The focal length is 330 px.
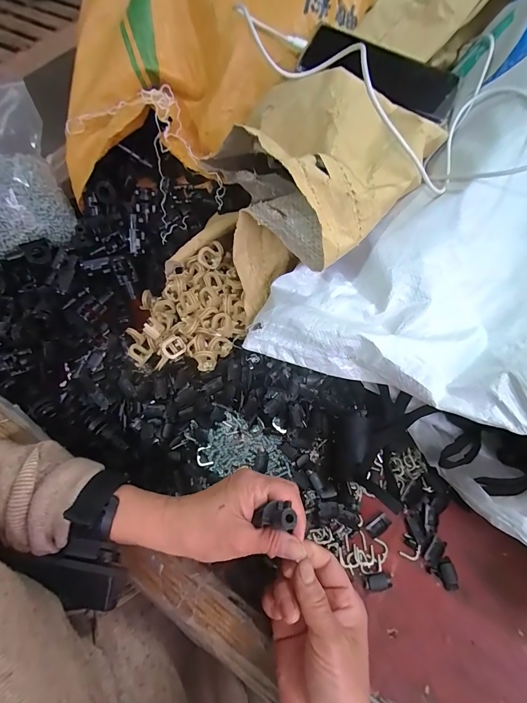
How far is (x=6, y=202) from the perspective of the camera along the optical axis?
406mm

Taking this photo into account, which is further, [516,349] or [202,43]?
[202,43]

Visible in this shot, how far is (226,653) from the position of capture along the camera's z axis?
272mm

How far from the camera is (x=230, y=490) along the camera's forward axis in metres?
0.253

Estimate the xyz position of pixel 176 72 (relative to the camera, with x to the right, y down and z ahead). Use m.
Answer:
(-0.119, -0.378, 0.450)

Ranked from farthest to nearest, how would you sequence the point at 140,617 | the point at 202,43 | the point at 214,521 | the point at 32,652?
the point at 202,43 > the point at 140,617 > the point at 214,521 > the point at 32,652

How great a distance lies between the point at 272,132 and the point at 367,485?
35.2 centimetres

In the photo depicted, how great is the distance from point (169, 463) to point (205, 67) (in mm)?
466

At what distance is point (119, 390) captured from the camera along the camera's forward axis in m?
0.371

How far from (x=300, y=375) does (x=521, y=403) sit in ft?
0.622

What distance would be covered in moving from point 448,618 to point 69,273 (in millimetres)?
532

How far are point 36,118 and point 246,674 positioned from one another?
64.6cm

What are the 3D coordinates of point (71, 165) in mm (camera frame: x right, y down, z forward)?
(-255, -247, 439)

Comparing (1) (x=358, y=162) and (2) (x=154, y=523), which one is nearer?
(2) (x=154, y=523)

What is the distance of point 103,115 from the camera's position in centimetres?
41.4

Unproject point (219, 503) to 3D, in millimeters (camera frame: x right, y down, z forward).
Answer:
(-33, 113, 246)

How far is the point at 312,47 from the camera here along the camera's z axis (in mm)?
347

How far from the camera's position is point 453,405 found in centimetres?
27.8

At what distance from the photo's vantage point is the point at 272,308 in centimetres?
33.9

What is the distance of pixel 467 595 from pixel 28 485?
37.4 centimetres

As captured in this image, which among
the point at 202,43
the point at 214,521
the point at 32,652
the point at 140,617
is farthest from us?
the point at 202,43

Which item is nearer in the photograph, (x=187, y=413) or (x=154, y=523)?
(x=154, y=523)

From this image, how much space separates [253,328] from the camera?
1.146ft
